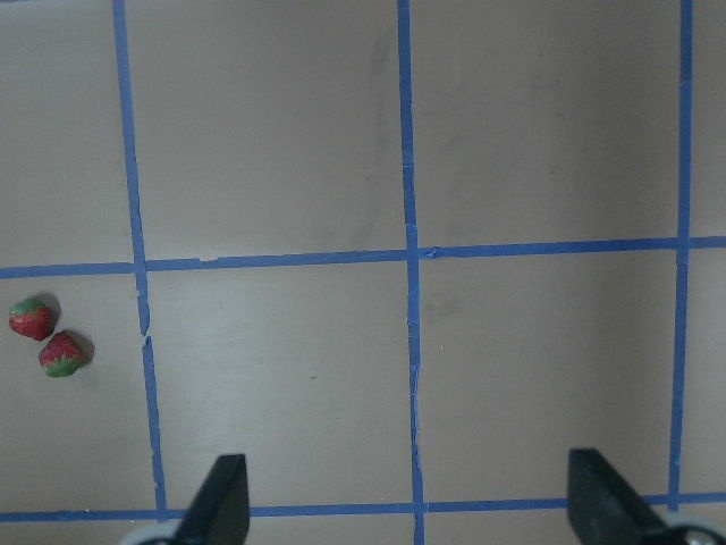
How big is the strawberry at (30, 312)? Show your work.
Physical size ≈ 3.3 cm
Endpoints: (30, 299), (30, 336)
Apparent size = 336 − 299 = 37 px
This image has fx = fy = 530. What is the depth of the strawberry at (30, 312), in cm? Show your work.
Distance from the camera = focal length × physical size / apparent size = 530 × 3.3 / 37 = 47.3 cm
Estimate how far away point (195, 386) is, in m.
0.484
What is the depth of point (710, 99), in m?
0.444
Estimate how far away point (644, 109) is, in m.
0.447
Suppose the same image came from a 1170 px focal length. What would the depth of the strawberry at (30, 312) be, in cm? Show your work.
Distance from the camera = focal length × physical size / apparent size = 1170 × 3.3 / 37 = 104.4 cm
